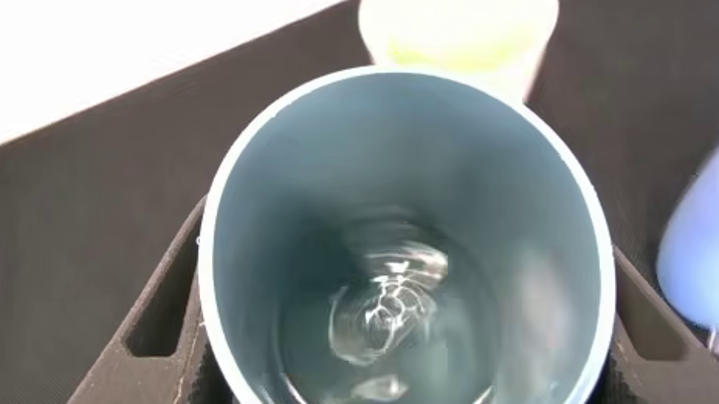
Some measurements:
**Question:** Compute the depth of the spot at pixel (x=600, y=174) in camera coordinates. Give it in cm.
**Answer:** roughly 27.6 cm

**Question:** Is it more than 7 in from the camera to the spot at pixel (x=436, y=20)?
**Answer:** yes

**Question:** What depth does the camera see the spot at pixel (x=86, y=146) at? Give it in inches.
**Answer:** roughly 14.4 in

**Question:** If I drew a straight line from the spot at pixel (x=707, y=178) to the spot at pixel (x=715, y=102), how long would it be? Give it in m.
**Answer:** roughly 0.130 m

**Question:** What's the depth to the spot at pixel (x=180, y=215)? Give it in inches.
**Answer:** roughly 12.8 in

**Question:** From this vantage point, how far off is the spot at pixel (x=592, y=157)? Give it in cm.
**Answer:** roughly 28.0 cm

